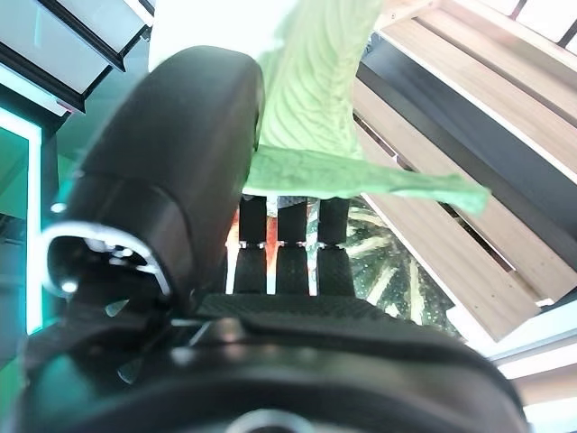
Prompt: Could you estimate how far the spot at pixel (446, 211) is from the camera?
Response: Approximately 29.0cm.

